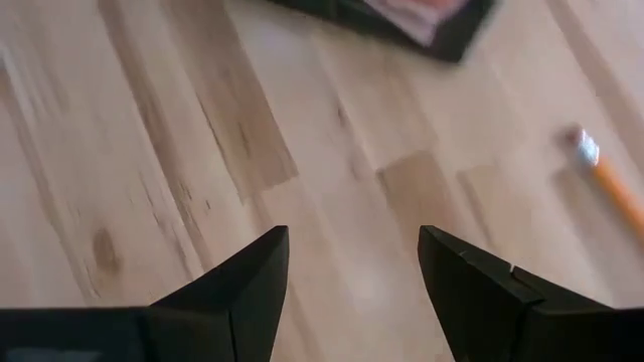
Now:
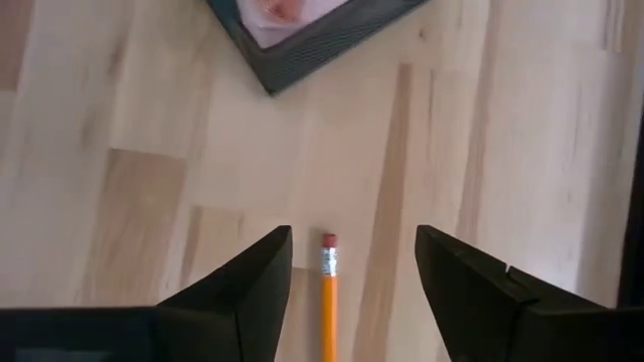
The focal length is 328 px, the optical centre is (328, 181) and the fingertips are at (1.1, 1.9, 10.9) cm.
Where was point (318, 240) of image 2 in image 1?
[564, 141]
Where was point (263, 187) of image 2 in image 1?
[496, 129]
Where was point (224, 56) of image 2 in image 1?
[406, 63]
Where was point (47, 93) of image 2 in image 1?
[315, 163]
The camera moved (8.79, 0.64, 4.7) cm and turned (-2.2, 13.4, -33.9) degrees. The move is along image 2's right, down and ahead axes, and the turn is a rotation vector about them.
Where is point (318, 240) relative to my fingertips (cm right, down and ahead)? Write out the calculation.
In image 1: (564, 141)
Lens distortion: small
Without the rotation = (564, 141) rotated by (2.2, -13.4, 33.9) degrees = (454, 236)
Shift in x = 454 − 318 = 136 px
Pixels from centre = 454 − 328 = 126 px
Depth = (focal length × move right − pixels from centre × move ahead) ÷ shift = (328 × 8.79 − 126 × 4.7) ÷ 136 = (2883.12 − 592.2) ÷ 136 = 2290.92 ÷ 136 = 16.8 cm
Right of the camera = (x − centre x) × depth ÷ focal length = (318 − 328) × 16.8 ÷ 328 = -0.5 cm
Down from the camera = (y − centre y) × depth ÷ focal length = (240 − 181) × 16.8 ÷ 328 = 3.0 cm
Offset = (right, down, depth) − fingertips = (-0.5, 3.0, 16.8) − (1.1, 1.9, 10.9) = (-1.6, 1.1, 5.9) cm
If I closed now, would that point be between the fingertips? no
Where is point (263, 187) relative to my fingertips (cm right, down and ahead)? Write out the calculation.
In image 1: (496, 129)
Lens distortion: small
Without the rotation = (496, 129) rotated by (2.2, -13.4, 33.9) degrees = (416, 195)
Shift in x = 416 − 263 = 153 px
Pixels from centre = 416 − 328 = 88 px
Depth = (focal length × move right − pixels from centre × move ahead) ÷ shift = (328 × 8.79 − 88 × 4.7) ÷ 153 = (2883.12 − 413.6) ÷ 153 = 2469.52 ÷ 153 = 16.1 cm
Right of the camera = (x − centre x) × depth ÷ focal length = (263 − 328) × 16.1 ÷ 328 = -3.2 cm
Down from the camera = (y − centre y) × depth ÷ focal length = (187 − 181) × 16.1 ÷ 328 = 0.3 cm
Offset = (right, down, depth) − fingertips = (-3.2, 0.3, 16.1) − (1.1, 1.9, 10.9) = (-4.3, -1.6, 5.2) cm
If I closed now, would that point be between the fingertips? no
